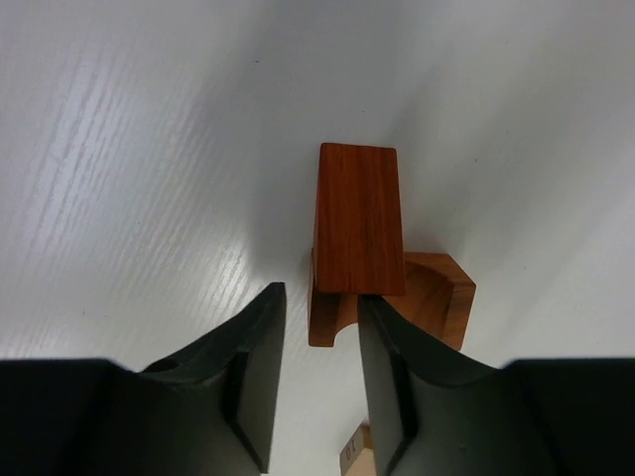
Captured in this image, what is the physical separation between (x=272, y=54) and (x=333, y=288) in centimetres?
8.3

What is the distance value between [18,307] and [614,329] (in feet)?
0.887

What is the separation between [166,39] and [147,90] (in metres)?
0.019

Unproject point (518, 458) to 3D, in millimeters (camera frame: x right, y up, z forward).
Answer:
(18, -20, 36)

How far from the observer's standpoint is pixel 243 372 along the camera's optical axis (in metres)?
0.080

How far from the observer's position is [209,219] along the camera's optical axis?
0.508 feet

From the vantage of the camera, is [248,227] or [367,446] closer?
[248,227]

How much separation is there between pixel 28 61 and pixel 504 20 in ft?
0.539

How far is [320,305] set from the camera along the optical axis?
13.9 centimetres

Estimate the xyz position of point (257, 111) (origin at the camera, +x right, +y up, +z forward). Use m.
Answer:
(-0.024, 0.048, 0.141)

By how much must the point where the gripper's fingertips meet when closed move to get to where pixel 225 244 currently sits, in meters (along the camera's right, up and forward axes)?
(-0.037, 0.021, 0.010)

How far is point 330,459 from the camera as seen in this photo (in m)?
0.205

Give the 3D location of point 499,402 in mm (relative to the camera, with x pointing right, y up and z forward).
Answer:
(18, -16, 39)

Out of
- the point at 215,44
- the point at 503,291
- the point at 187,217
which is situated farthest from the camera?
the point at 503,291

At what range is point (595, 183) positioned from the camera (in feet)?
0.519

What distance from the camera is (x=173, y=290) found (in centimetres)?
16.5

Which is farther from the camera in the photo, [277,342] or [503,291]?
[503,291]

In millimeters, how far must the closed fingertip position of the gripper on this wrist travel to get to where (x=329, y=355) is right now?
45

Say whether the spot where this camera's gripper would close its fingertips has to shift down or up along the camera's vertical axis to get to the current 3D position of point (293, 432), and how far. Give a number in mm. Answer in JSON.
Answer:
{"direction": "down", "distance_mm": 75}

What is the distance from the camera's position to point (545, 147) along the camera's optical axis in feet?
0.498

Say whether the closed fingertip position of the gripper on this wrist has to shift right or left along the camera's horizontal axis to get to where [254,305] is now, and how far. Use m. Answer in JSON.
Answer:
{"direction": "left", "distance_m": 0.019}

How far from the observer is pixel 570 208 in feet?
0.530

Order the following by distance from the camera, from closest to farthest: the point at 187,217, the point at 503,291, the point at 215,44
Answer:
the point at 215,44 → the point at 187,217 → the point at 503,291

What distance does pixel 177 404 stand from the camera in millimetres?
47

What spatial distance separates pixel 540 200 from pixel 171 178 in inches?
5.82
